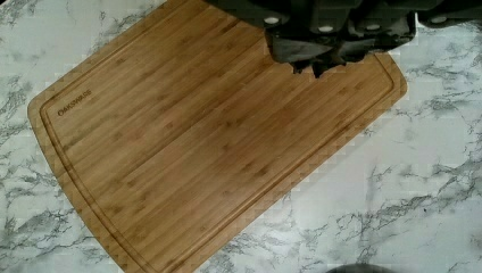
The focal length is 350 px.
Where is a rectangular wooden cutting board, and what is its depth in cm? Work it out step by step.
Location: (216, 137)
Edge pixels: (141, 20), (281, 195)
Span in the image = √((281 - 141)² + (195 - 20)²) = 224 px
True span ≈ 29.6 cm
Distance from the camera = focal length · true span / span in the image = 350 · 29.6 / 224 = 46.2 cm
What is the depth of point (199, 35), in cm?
46.3
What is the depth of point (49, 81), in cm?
46.7
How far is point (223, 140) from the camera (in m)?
0.433
